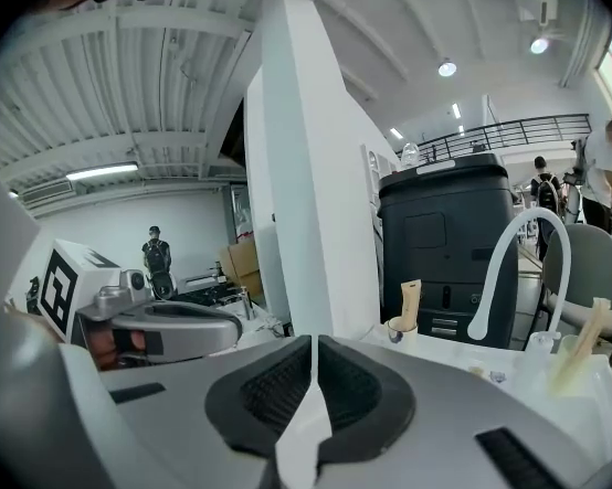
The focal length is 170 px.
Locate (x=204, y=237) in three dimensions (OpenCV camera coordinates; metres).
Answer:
(-1.972, -0.145, 3.012)

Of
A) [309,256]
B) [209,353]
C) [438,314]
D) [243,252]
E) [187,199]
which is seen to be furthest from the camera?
[187,199]

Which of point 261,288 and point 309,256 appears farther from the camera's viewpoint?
point 261,288

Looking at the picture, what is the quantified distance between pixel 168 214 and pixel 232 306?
2933 millimetres

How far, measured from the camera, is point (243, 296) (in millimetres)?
760

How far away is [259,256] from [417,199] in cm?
111.4

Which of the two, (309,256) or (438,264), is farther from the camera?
(438,264)

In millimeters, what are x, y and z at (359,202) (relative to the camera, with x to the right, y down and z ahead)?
(162, -129, 487)

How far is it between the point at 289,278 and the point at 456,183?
0.650 m

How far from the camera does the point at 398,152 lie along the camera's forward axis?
5.257 meters

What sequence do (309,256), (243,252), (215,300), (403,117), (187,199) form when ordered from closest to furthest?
(309,256)
(215,300)
(243,252)
(187,199)
(403,117)

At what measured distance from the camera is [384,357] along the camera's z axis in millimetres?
65

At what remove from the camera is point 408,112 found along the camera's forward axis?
4.127 meters

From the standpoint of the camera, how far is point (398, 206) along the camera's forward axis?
1.979 feet

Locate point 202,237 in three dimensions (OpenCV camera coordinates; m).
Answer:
(-2.008, -0.145, 2.989)

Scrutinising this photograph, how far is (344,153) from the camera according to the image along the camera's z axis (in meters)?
0.457

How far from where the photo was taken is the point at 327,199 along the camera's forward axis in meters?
0.400

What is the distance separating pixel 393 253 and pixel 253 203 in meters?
1.063

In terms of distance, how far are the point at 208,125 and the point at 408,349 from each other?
9.146 feet

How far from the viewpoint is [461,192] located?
422 mm

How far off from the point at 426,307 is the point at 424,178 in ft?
1.593

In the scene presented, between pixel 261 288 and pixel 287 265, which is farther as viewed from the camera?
pixel 261 288

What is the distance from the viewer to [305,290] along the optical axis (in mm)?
464
